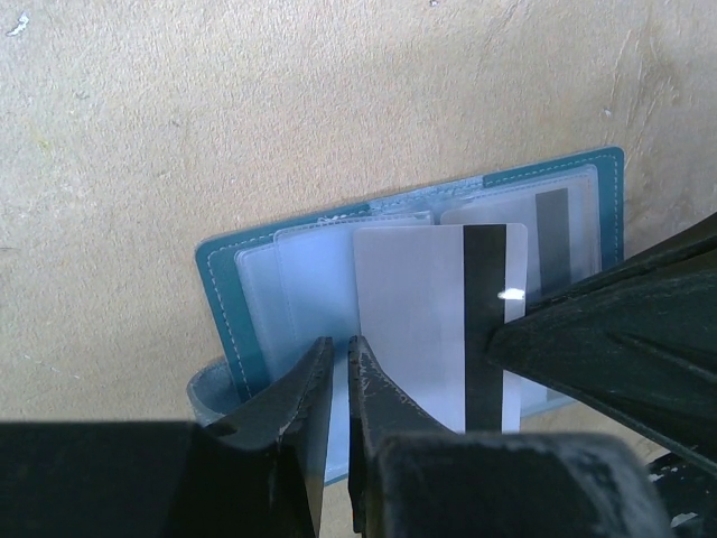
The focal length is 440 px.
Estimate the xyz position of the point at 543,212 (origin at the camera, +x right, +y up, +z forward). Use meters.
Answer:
(0.068, 0.023, 0.164)

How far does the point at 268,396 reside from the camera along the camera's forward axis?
0.092m

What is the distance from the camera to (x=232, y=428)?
0.073 meters

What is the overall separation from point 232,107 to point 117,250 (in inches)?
2.20

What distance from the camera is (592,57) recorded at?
0.519ft

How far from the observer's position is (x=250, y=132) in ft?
0.440

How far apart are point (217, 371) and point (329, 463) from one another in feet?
0.188

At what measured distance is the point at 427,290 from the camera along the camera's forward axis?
15.0cm

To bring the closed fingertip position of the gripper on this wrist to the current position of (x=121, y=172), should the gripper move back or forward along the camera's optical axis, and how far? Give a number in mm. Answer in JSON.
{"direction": "back", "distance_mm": 21}

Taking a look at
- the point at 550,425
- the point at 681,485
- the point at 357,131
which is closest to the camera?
the point at 357,131

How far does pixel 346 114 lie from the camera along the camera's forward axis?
0.140 meters

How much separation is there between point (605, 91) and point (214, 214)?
0.149 metres

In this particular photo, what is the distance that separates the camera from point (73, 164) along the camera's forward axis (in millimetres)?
124

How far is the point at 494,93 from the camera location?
0.497 feet

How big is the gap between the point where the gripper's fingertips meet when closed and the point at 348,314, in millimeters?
11

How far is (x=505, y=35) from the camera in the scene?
0.148 m

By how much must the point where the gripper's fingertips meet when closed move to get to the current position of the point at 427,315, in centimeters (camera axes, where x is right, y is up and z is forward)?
(3.0, 1.0, 0.4)

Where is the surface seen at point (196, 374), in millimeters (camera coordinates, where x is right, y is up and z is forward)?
(-57, -35, 147)

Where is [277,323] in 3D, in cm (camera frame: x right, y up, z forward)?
(-2.9, -1.7, 14.8)

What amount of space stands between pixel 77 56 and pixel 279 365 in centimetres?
10.9

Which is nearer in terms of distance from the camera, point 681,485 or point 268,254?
point 268,254

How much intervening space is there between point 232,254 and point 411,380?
0.251ft

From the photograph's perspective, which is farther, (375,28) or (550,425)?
(550,425)

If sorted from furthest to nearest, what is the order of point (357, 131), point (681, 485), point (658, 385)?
point (681, 485) → point (357, 131) → point (658, 385)

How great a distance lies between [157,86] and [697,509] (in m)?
0.319

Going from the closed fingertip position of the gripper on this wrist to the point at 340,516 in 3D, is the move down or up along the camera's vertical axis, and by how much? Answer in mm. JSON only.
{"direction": "down", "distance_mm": 75}

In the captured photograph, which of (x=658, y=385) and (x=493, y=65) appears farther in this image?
(x=493, y=65)
